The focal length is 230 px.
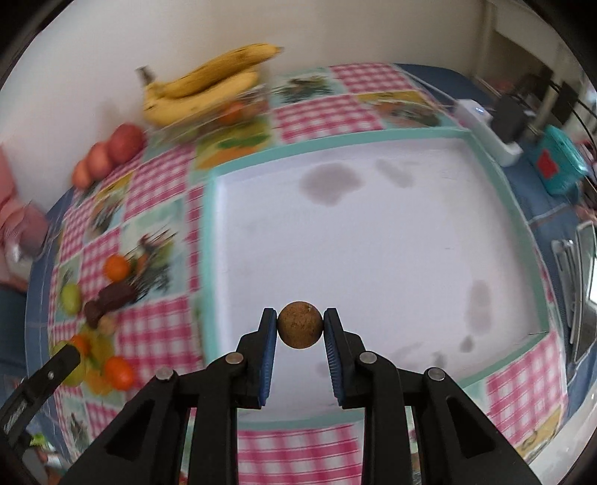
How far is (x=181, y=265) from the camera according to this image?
8.36 inches

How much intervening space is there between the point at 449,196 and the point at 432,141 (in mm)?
66

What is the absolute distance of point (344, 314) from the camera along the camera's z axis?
0.551ft

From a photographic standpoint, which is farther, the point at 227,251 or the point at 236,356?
the point at 227,251

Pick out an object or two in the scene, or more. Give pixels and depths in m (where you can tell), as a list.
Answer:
- small brown round fruit (300, 327): 0.106 m
- teal box (559, 164)

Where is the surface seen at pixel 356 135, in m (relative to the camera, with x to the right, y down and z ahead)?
(0.056, -0.115, 0.191)

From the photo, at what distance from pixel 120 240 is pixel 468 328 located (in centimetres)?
40.4

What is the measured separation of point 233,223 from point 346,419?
191mm

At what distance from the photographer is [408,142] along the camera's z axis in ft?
0.647

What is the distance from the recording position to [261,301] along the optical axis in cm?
18.2

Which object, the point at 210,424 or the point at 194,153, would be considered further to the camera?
the point at 194,153

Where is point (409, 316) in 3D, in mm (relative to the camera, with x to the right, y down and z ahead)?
(87, 47, 158)

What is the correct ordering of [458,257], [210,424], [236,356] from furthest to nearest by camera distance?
[458,257] > [236,356] > [210,424]

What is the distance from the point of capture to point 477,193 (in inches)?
7.08

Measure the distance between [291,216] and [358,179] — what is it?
0.243ft

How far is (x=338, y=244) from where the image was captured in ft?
0.612

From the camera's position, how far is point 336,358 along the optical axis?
0.082 meters

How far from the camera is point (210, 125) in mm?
270
